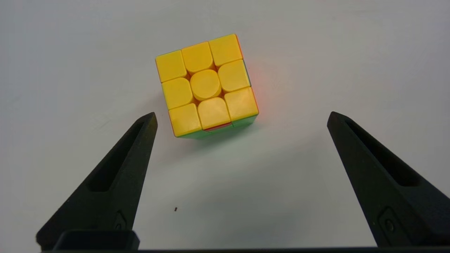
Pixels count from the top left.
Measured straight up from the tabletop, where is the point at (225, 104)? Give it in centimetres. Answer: 5.7 cm.
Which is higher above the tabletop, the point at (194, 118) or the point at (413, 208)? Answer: The point at (413, 208).
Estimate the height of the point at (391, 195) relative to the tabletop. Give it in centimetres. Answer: 12.1 cm.
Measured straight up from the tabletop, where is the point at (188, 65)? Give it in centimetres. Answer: 5.8 cm.
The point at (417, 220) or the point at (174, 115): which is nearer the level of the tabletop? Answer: The point at (174, 115).
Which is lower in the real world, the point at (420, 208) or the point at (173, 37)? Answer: The point at (173, 37).
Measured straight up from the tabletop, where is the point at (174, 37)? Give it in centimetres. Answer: 0.0 cm.
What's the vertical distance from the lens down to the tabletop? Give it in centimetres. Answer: 19.9 cm.
